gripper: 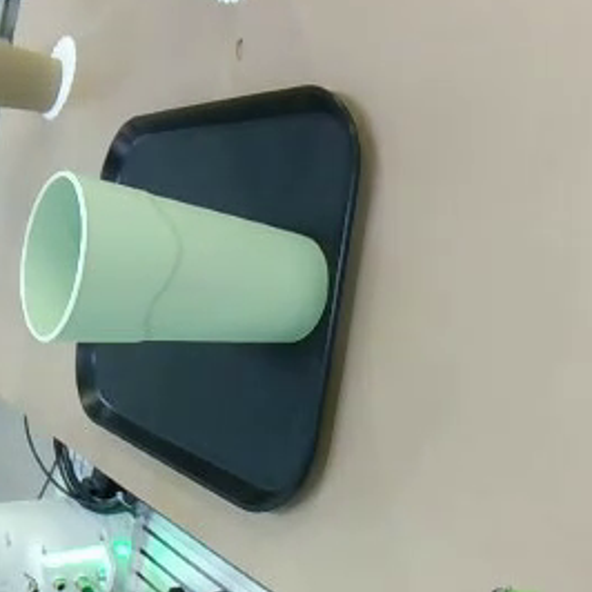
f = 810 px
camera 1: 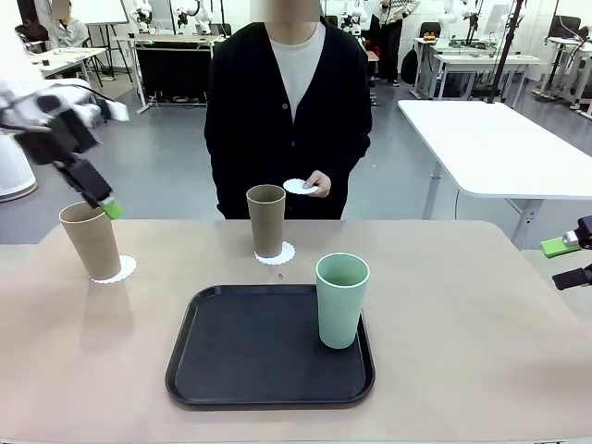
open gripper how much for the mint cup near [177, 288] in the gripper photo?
7.4 cm
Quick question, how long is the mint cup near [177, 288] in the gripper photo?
17.1 cm
